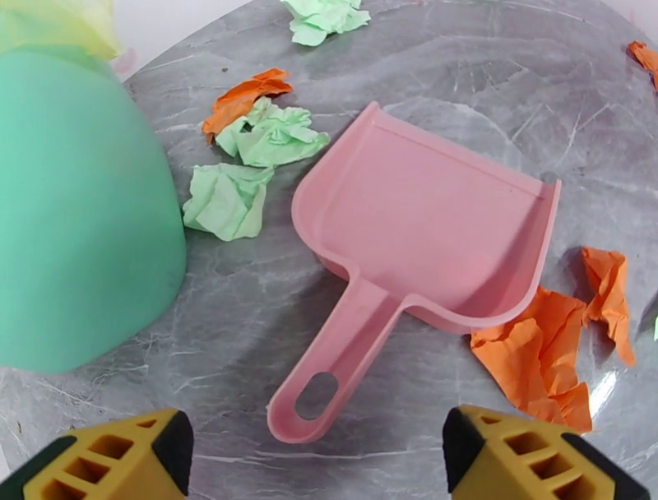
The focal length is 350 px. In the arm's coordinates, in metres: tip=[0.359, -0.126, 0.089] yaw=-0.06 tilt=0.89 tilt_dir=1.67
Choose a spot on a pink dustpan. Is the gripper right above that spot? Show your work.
Pink dustpan: pixel (435, 231)
Going straight down, the gripper lands at: (356, 412)
Error right in the image ~ 0.049 m
Error up in the image ~ 0.099 m
Image right, in the arm's axes = (cos(yaw), sin(yaw)) = (cos(-0.06), sin(-0.06)) = (0.998, -0.060)
Image up, in the arm's axes = (-sin(yaw), cos(yaw)) = (0.060, 0.998)
Move = error right * image right + error up * image up = 0.049 * (0.998, -0.060) + 0.099 * (0.060, 0.998) = (0.055, 0.096) m
Goal = tip + move = (0.359, -0.126) + (0.055, 0.096) = (0.414, -0.030) m
Length of the move = sqrt(0.055**2 + 0.096**2) = 0.111 m
Lined up (within 0.02 m)? 0.111 >= 0.02, so no
